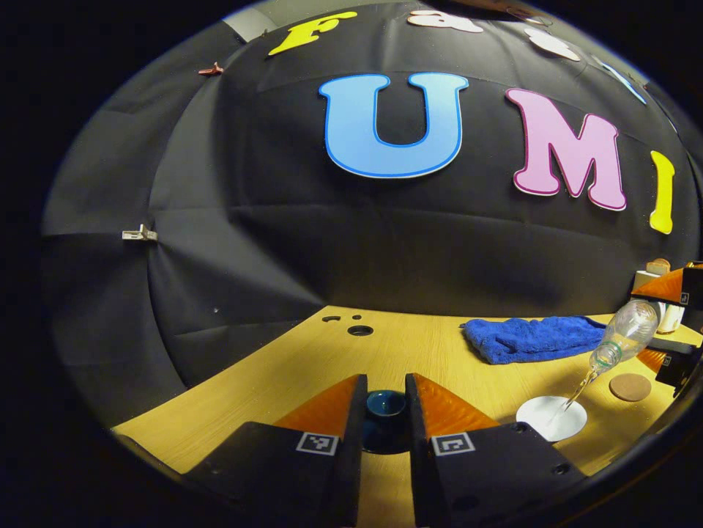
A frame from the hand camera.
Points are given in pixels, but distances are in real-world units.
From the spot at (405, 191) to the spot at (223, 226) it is 44.2 centimeters.
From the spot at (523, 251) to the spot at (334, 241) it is 42.2 centimeters.
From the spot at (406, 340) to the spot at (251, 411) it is 32.3 centimeters.
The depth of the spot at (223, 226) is 52.4 centimeters.
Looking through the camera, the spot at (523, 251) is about 39.7 centimeters away.
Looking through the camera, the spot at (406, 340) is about 43.1 centimeters away.
